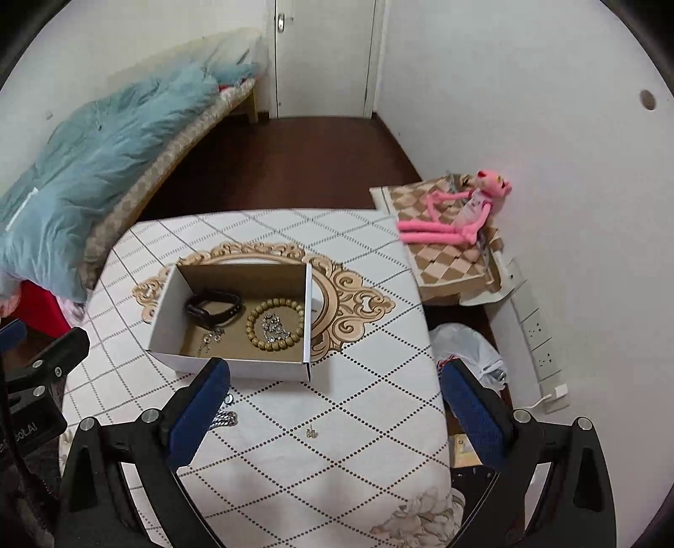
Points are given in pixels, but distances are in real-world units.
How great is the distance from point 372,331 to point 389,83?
205.1 centimetres

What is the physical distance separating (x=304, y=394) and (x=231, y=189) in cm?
129.4

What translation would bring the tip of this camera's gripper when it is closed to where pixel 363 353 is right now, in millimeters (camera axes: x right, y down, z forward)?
(34, 47, 184)

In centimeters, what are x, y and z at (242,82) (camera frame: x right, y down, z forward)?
(-63.7, -141.0, 129.6)

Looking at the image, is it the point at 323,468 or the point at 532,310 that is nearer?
the point at 323,468

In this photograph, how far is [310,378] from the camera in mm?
277

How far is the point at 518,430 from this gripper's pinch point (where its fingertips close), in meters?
0.092

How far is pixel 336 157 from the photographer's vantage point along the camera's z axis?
1.516 meters

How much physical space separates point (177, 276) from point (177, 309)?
4.2 cm

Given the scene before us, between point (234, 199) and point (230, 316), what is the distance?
1.085 metres

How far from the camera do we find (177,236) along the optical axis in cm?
41.9

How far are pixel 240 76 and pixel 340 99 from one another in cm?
98.0

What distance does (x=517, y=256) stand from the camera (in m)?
0.613

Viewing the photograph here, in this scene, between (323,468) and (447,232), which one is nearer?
(323,468)

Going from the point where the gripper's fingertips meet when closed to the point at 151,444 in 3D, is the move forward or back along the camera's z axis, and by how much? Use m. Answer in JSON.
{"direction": "back", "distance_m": 0.079}

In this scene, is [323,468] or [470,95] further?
[470,95]

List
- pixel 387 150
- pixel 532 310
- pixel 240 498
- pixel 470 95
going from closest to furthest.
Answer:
pixel 240 498, pixel 532 310, pixel 470 95, pixel 387 150

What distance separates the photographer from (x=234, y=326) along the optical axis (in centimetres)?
32.3

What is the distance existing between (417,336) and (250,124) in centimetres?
236.2

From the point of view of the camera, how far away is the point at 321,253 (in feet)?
1.332

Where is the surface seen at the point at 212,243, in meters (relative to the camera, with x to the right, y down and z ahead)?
(-0.213, -0.076, 0.412)

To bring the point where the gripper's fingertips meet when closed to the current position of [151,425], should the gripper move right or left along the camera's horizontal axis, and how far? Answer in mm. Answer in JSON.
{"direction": "left", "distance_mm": 59}

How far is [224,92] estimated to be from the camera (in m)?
1.121

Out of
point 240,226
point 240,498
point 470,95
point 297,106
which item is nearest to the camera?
point 240,498

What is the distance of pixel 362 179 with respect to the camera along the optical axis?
54.02 inches

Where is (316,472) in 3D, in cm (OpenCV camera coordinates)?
(-1.9, 19.9, 22.7)

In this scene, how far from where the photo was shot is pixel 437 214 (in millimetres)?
829
